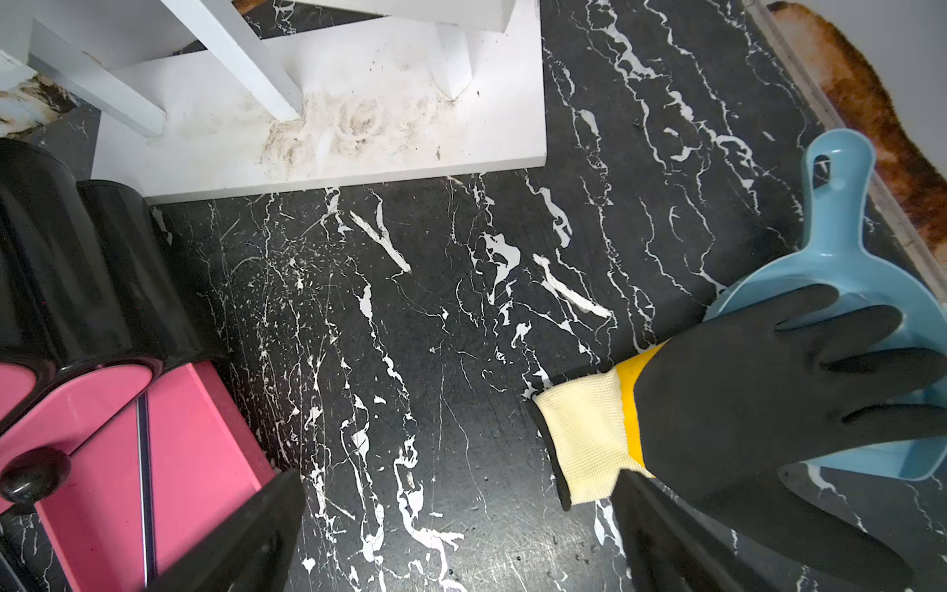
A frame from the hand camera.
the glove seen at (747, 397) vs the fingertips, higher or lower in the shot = higher
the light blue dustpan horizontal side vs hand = right
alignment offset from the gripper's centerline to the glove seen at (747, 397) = right: 181 millimeters / down: 57 millimeters
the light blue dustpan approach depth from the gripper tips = 146 millimeters
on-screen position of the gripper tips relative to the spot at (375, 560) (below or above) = above
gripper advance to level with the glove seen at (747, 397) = 100 millimeters
